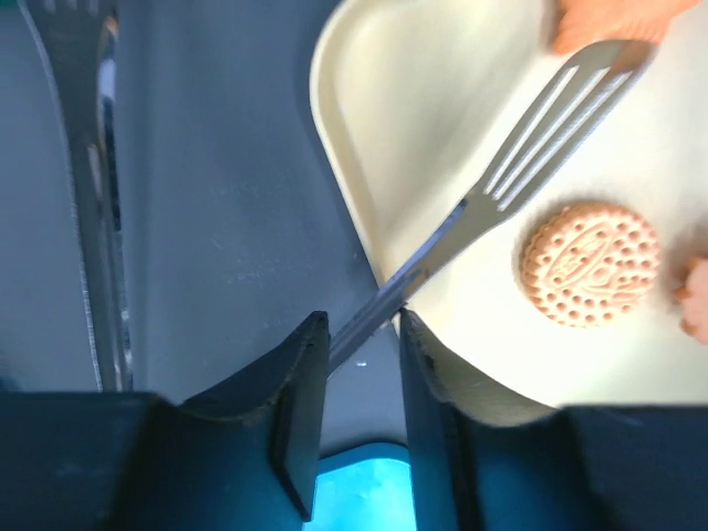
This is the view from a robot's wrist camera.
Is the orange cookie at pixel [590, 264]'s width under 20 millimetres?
no
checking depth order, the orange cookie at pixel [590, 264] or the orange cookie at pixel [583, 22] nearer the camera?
the orange cookie at pixel [583, 22]
